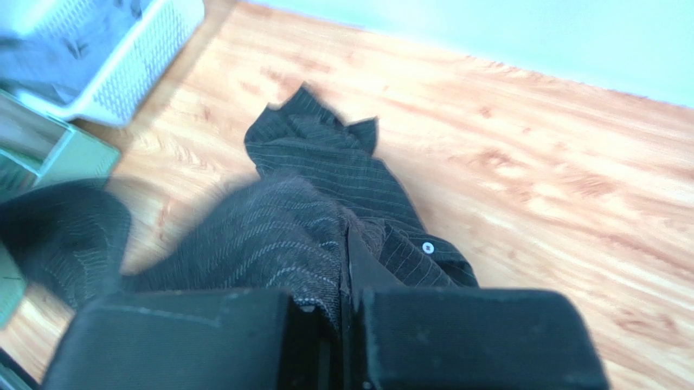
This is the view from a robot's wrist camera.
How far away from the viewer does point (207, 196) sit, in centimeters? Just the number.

53.6

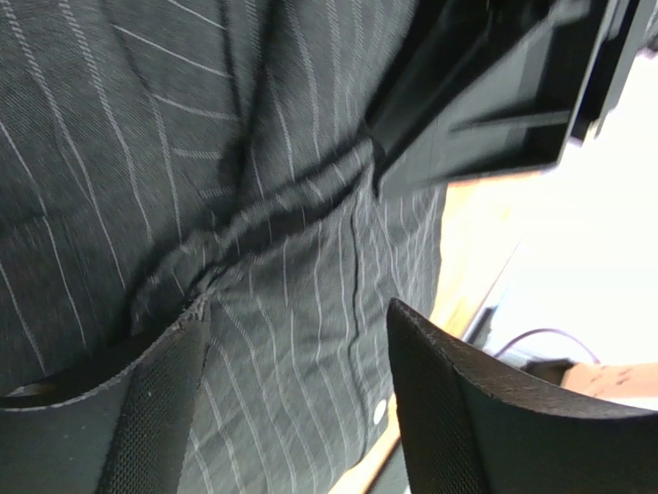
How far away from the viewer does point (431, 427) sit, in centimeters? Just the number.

9.8

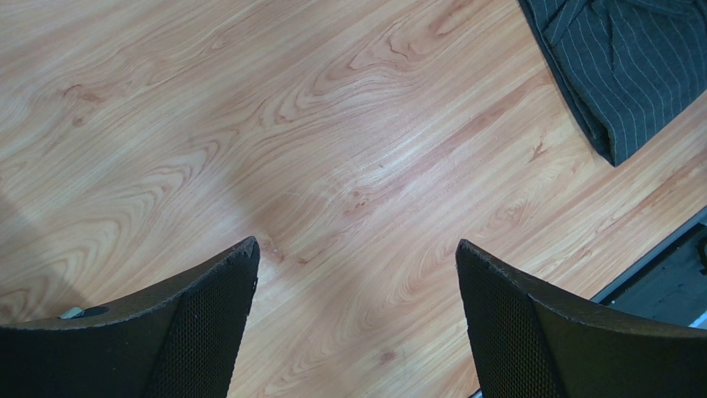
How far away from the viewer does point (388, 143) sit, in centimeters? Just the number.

32.5

